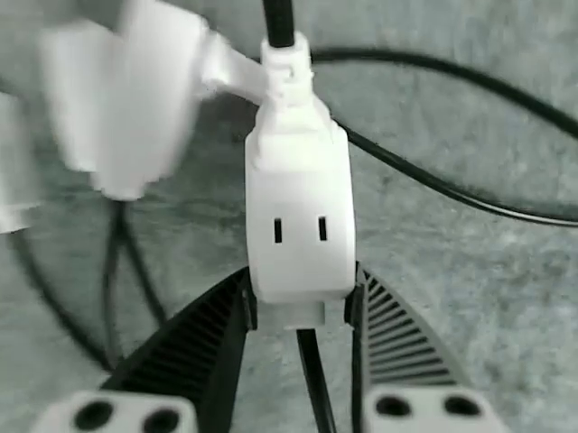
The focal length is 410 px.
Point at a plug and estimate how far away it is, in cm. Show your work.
Location: (298, 170)
Opposite edges: (246, 170), (349, 166)
Size in the image = √((349 - 246)² + (170 - 166)²) = 103 px
True size ≈ 2.9 cm
Depth = focal length × true size / size in the image = 410 × 2.9 / 103 = 11.5 cm
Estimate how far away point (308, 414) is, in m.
0.15
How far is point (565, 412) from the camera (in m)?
0.14
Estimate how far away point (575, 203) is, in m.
0.13
